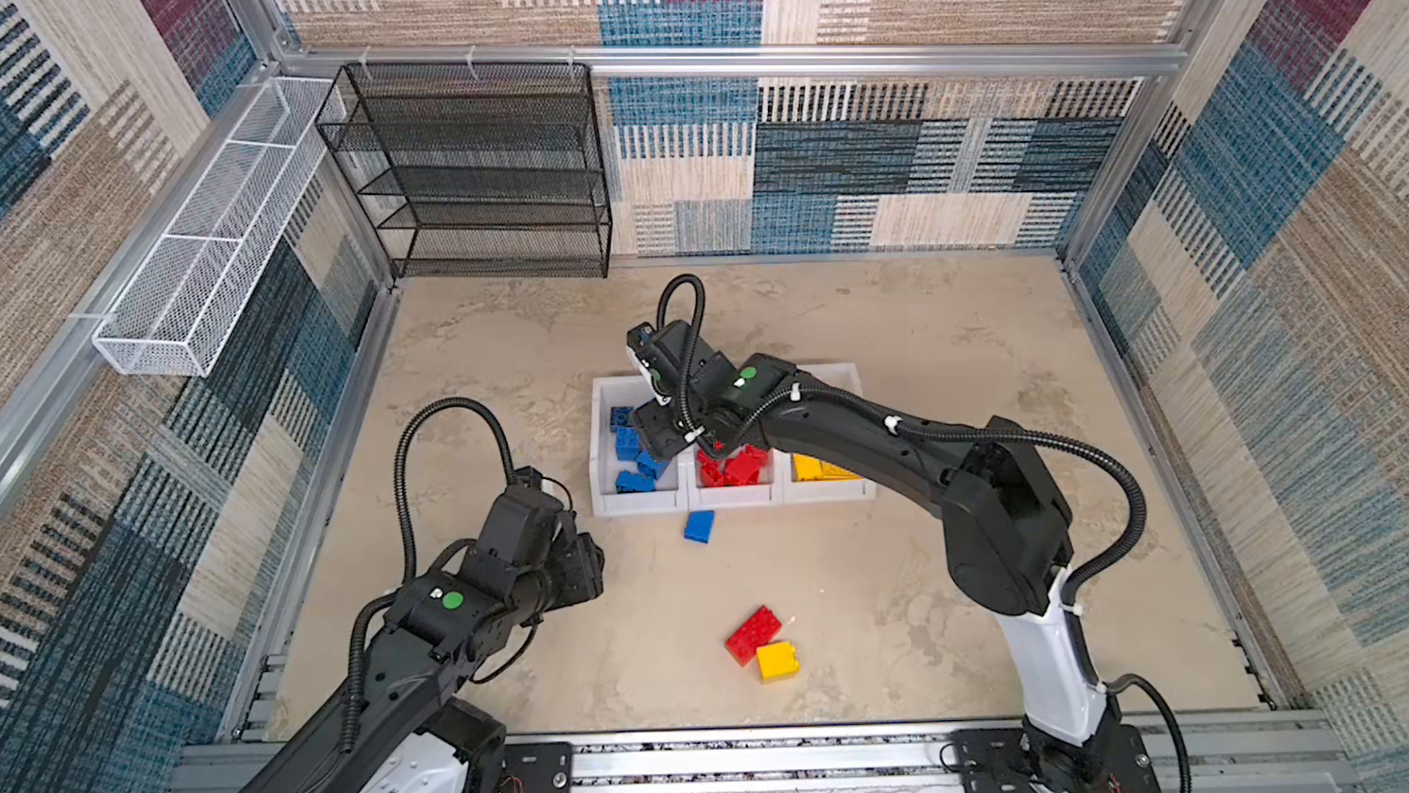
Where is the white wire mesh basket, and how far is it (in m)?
(178, 312), 0.928 m
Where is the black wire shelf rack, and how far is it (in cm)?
(462, 168), 111.4 cm
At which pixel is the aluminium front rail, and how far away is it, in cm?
(1277, 780), 75.5 cm
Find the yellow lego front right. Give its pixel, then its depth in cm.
(778, 659), 80.6 cm
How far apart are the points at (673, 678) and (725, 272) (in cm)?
63.8
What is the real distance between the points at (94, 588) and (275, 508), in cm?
27.4
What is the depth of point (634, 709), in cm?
79.6
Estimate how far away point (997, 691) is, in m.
0.81
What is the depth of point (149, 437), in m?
0.74
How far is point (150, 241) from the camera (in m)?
0.71
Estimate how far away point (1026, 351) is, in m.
1.11
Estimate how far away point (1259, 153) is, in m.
0.85
